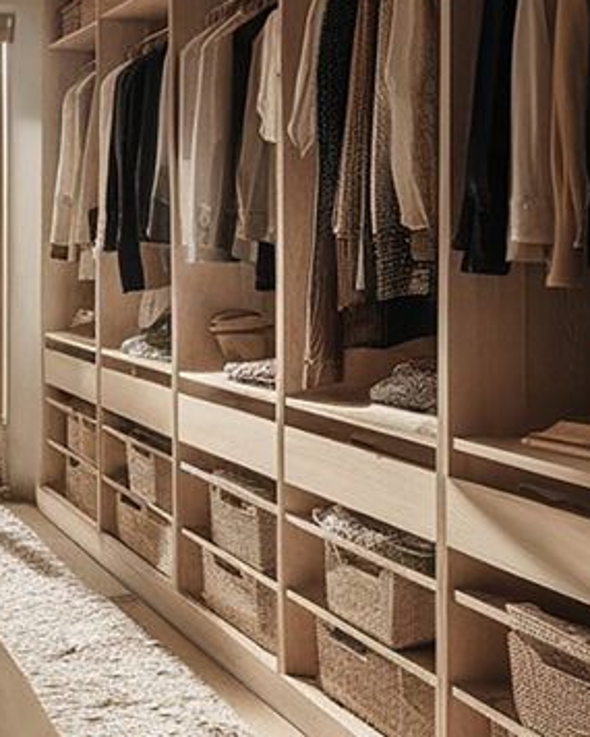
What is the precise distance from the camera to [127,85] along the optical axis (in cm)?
500

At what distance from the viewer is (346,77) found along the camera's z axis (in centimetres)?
339

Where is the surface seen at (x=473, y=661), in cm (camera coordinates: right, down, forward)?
(34, 56, 295)

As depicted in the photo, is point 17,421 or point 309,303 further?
point 17,421

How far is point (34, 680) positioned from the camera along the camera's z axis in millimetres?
3908

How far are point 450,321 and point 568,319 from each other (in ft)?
0.89

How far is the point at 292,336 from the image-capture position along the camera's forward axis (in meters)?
3.67

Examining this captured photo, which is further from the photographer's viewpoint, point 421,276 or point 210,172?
point 210,172

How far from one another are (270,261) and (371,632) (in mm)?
1061

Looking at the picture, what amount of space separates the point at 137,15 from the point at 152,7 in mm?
248

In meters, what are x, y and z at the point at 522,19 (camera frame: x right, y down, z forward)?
(0.40, -0.61, 2.57)

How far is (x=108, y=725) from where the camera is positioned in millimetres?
3571

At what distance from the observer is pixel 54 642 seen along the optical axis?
4249 millimetres

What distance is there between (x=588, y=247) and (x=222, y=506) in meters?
1.96

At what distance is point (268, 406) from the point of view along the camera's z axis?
4.18 meters

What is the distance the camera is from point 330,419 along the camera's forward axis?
3639 mm

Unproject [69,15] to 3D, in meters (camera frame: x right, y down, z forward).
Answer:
(-0.93, -1.46, 6.08)

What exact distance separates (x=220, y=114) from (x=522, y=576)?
6.20ft

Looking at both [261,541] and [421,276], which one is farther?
[261,541]

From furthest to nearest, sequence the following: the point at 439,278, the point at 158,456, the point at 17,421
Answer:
the point at 17,421, the point at 158,456, the point at 439,278

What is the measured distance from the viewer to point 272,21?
3.86 meters

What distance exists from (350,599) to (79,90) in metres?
3.09

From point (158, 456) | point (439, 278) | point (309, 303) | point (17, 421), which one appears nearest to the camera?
point (439, 278)
